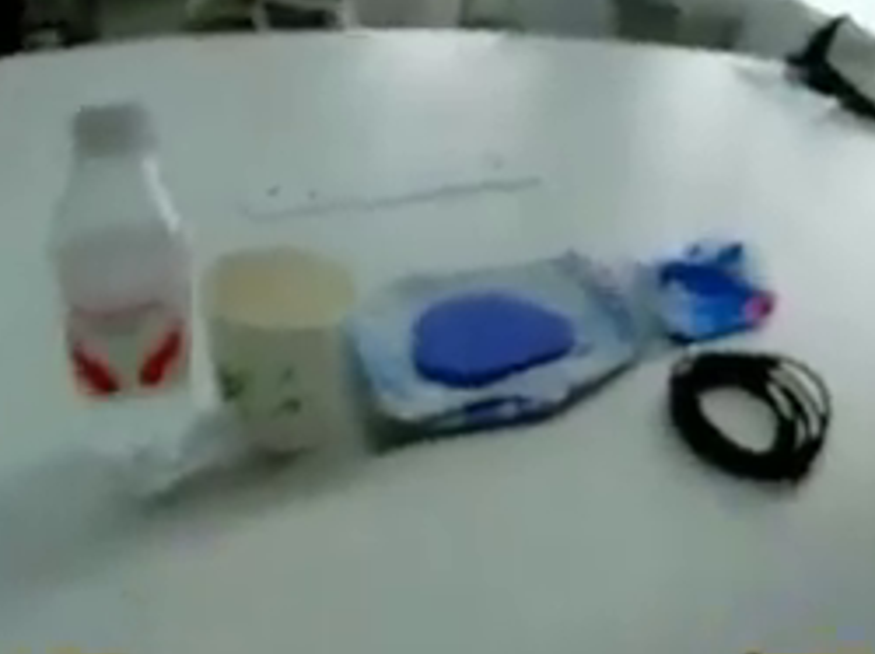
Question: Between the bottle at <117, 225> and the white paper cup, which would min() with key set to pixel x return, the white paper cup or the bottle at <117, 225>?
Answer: The bottle

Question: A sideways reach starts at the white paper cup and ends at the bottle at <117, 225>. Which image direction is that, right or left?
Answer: Left

